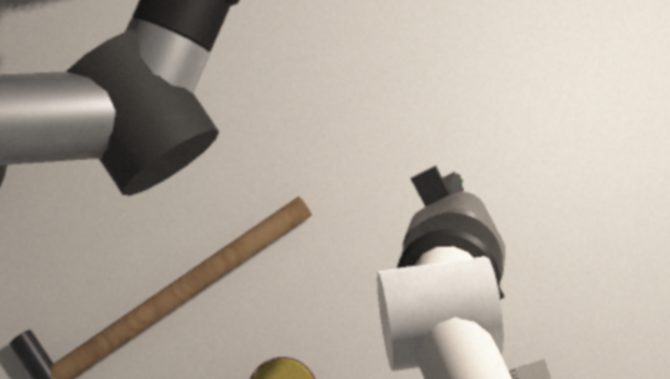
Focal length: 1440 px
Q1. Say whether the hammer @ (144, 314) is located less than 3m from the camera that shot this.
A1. Yes.

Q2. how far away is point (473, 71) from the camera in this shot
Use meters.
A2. 1.54

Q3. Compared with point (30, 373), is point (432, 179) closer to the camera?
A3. Yes.

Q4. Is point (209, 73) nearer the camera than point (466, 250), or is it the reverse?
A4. point (466, 250)

